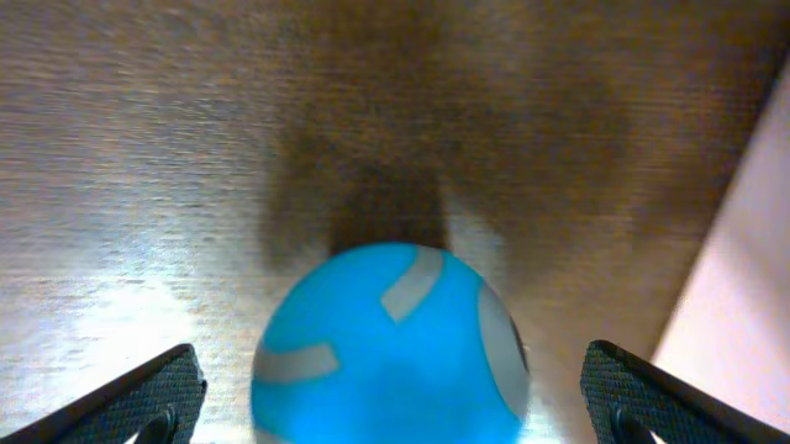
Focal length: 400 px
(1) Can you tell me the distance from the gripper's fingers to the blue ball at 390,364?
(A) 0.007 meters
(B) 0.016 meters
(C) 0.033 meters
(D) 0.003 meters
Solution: (C)
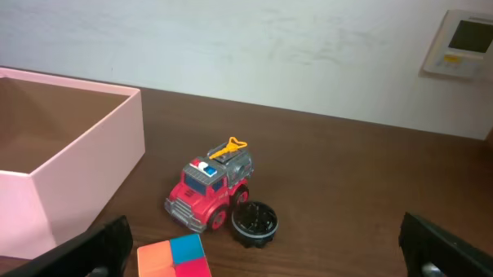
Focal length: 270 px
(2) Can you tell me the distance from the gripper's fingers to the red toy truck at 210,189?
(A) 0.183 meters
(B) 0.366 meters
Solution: (A)
